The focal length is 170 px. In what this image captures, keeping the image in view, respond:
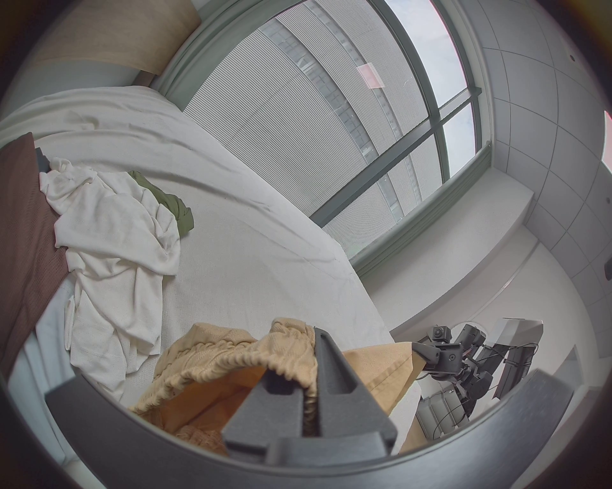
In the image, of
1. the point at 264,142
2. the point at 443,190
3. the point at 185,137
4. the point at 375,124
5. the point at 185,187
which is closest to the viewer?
the point at 185,187

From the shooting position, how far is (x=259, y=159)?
3.447 feet

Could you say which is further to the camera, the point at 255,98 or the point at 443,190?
the point at 443,190

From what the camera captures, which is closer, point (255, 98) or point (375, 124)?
point (255, 98)

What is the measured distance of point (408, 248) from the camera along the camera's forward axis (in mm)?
1868

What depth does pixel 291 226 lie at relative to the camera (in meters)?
0.81

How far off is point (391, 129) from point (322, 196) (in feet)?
2.90

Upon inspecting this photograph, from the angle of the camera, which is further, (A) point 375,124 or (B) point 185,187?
(A) point 375,124

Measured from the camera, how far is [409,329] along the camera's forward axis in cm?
191.4

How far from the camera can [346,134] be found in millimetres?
1125

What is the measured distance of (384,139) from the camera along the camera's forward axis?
122.1 centimetres

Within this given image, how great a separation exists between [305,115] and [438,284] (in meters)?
2.11

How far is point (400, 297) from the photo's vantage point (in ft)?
5.68

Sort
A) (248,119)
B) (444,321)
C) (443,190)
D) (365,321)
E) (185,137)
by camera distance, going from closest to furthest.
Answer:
(185,137)
(365,321)
(248,119)
(443,190)
(444,321)

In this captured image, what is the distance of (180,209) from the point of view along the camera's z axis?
0.829 ft

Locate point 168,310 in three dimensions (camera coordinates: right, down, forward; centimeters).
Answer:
(-18.5, 8.8, 17.2)

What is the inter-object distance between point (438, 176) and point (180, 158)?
2315 millimetres

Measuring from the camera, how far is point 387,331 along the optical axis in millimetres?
968

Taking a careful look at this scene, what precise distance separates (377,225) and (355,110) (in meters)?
1.13

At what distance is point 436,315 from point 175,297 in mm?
2690

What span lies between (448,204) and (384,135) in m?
1.27

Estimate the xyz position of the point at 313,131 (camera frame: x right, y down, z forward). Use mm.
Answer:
(53, -815, 1044)

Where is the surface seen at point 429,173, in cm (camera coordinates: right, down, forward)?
(134.8, -78.3, 145.8)
